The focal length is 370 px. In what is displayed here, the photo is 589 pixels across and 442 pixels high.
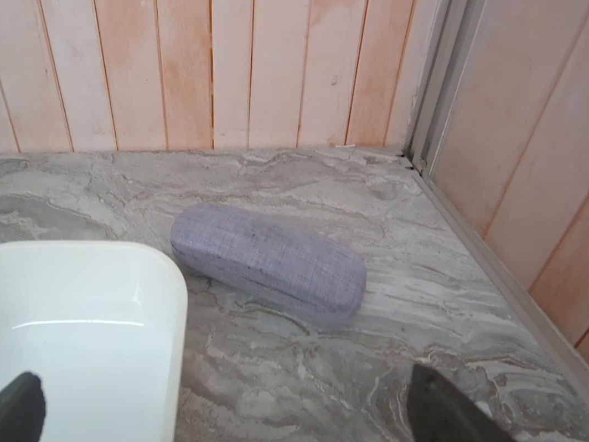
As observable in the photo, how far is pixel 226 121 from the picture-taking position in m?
0.489

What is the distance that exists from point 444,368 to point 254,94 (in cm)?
34.4

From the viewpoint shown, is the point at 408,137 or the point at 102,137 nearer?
the point at 102,137

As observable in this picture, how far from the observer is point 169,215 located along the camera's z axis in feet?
1.204

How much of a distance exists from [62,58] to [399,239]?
1.433ft

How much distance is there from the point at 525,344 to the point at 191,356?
235 mm

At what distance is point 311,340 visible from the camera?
0.284m

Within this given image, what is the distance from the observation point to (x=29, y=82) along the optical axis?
16.23 inches

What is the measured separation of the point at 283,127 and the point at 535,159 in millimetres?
270

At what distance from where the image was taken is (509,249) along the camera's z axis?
17.04 inches

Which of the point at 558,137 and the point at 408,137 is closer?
the point at 558,137

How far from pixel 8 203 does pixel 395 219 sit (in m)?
0.407

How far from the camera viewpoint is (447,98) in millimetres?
481

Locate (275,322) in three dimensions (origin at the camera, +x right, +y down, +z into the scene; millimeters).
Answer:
(-18, 70, 291)

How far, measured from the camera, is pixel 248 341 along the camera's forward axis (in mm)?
275

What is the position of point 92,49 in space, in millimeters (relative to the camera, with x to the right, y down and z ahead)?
(-251, -200, 407)

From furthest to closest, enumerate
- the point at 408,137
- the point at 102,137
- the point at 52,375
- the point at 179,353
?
the point at 408,137 → the point at 102,137 → the point at 52,375 → the point at 179,353

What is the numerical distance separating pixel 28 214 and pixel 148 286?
209 millimetres

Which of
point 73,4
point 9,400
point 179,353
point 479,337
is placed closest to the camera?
point 9,400

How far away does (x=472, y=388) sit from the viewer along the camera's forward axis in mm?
278

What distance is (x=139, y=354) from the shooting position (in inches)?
9.78

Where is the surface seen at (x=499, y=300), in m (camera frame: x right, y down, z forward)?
(0.154, 0.055, 0.336)

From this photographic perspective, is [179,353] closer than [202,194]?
Yes
